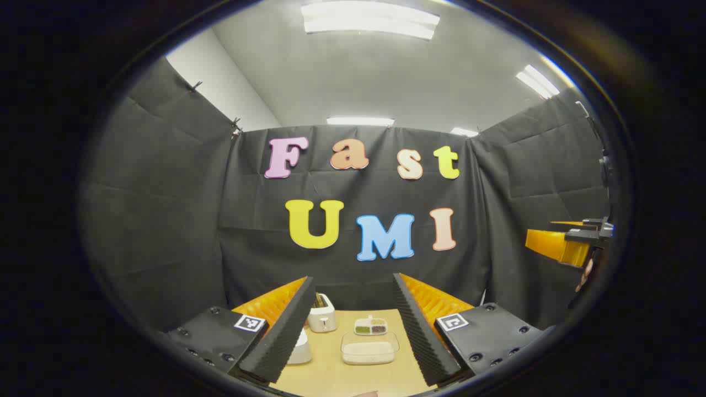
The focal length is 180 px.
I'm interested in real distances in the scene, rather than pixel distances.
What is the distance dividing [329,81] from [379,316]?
10.289 ft

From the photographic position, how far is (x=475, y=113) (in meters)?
2.104

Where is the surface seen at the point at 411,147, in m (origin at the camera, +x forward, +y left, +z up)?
(1.115, -0.401, 0.427)

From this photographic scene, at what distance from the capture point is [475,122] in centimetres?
232.2

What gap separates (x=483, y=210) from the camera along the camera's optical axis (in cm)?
88.1

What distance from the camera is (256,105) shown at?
2.195 meters

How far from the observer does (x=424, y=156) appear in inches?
42.97

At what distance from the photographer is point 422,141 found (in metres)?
1.110

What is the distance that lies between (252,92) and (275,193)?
2.471 m

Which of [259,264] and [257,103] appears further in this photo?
[257,103]

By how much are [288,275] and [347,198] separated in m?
0.683

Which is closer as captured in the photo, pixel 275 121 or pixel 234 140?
pixel 234 140

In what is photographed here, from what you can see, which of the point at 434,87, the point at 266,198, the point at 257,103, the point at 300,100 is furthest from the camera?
the point at 300,100

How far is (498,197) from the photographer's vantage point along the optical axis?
2.792 ft

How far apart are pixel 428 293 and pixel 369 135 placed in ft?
4.041

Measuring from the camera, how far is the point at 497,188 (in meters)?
0.856

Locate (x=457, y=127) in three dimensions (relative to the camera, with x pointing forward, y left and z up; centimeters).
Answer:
(265.7, -199.3, 163.3)

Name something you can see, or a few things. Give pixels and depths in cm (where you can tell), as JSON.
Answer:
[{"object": "rice cooker", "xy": [300, 350]}, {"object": "small divided dish", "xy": [370, 326], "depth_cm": 68.0}, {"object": "counter", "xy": [331, 375]}, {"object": "white holder", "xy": [322, 313], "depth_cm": 64.6}]
